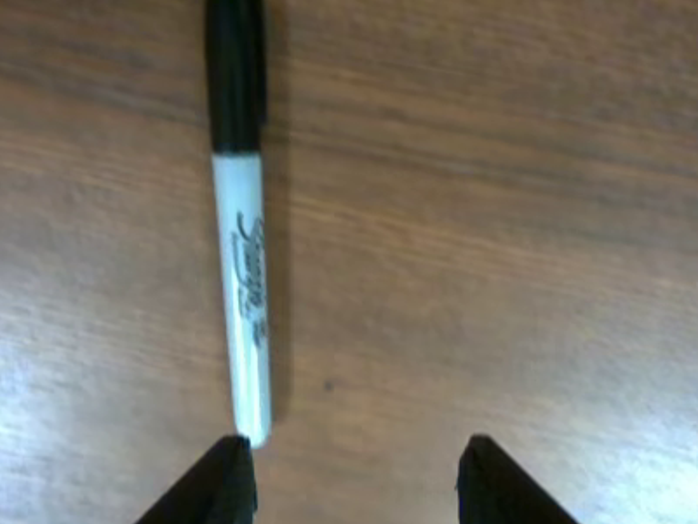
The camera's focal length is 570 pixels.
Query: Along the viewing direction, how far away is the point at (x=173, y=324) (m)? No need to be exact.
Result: It's roughly 0.17 metres from the lens.
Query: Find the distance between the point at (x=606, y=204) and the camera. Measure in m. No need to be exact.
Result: It's about 0.15 metres away.
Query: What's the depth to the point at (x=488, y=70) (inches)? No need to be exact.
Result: The depth is 6 inches.
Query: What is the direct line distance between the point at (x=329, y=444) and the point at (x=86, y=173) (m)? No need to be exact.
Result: Around 0.11 metres.
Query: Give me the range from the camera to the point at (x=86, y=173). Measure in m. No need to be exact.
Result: That's 0.16 metres.
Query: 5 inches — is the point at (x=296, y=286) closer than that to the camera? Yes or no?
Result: no
